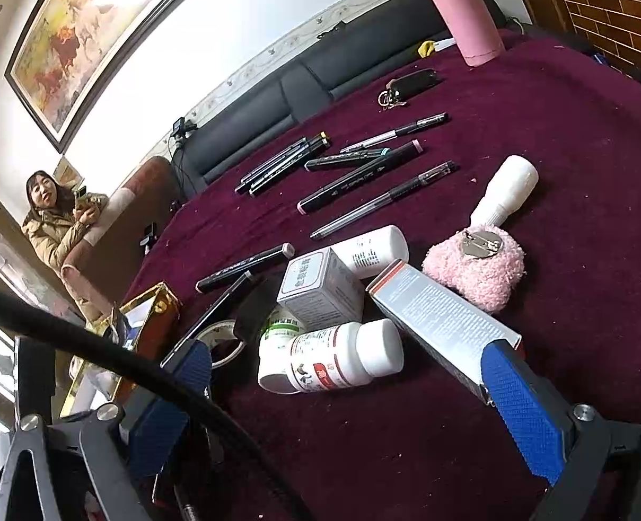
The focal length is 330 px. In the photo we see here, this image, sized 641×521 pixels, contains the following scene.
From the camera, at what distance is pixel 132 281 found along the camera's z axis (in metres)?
1.361

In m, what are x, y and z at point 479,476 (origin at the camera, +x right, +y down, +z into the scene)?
(0.064, 0.091, 0.102)

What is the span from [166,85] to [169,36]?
289mm

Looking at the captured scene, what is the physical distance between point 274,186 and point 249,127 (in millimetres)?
1097

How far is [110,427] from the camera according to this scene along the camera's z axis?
62 mm

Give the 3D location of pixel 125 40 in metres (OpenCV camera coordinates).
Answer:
(-1.107, -1.189, 1.249)

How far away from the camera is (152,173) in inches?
64.69

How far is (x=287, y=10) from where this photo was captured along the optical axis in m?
1.209

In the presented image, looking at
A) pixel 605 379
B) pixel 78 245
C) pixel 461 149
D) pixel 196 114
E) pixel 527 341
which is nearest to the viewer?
pixel 605 379

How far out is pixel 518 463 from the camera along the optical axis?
3.75 inches

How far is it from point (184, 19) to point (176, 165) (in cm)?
79.9

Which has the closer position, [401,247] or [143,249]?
[401,247]

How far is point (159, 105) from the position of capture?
1.558 m

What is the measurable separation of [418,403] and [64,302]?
3481 mm

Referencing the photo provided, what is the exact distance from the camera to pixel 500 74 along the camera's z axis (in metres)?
0.300

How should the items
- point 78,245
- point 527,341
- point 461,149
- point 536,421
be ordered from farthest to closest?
point 78,245 → point 461,149 → point 527,341 → point 536,421

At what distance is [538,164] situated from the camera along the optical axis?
0.190 meters

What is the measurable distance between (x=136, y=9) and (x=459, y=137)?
1.865m

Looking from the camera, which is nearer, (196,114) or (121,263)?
(121,263)

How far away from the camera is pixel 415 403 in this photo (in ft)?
0.478

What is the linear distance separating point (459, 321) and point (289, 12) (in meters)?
1.630

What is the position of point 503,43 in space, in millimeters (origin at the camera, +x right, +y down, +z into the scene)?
(259, -314, 338)

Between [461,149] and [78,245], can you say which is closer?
[461,149]
